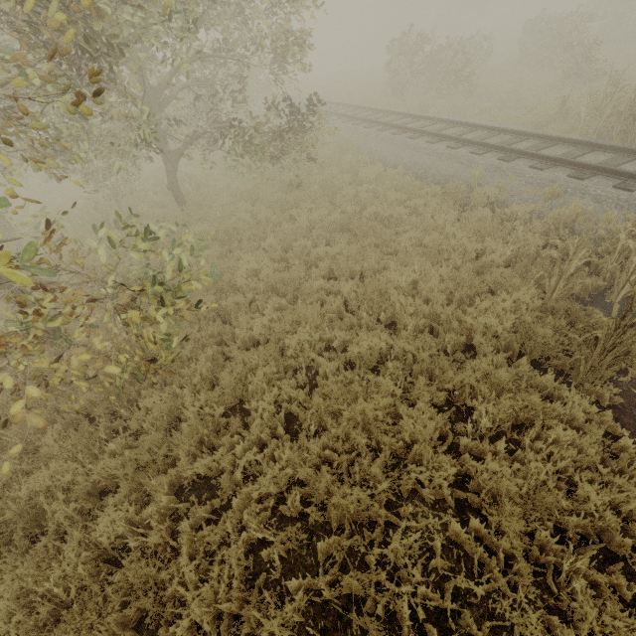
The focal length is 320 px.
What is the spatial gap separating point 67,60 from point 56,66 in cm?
17

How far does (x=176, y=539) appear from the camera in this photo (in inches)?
147

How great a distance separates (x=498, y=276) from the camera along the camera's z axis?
5.60 metres

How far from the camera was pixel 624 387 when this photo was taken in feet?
14.5

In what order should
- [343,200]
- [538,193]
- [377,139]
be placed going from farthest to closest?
[377,139] → [343,200] → [538,193]

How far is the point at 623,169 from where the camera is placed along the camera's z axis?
23.9 feet

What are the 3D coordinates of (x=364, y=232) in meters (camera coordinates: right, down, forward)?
(1.15, -2.14, 7.93)

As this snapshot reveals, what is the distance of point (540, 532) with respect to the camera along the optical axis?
3082 mm

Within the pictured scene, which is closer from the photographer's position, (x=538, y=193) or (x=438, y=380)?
(x=438, y=380)

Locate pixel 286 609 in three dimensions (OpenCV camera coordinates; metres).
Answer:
(-0.27, 2.56, 2.79)

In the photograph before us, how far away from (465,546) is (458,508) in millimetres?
379

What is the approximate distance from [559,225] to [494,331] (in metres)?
4.02

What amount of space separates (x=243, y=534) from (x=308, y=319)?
329 centimetres

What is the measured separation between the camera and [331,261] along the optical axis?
7113 millimetres

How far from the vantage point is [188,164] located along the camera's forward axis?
608 inches

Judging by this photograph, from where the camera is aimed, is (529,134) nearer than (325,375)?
No

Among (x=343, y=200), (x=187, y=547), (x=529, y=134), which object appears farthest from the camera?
(x=529, y=134)

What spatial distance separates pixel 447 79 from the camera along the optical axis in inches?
696

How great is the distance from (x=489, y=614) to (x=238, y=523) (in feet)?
8.66

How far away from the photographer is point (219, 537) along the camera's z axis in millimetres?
3605

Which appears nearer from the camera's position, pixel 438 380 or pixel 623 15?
pixel 438 380

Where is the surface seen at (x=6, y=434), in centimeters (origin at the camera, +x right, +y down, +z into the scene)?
(-440, 165, 449)

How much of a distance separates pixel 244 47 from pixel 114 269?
8.39m
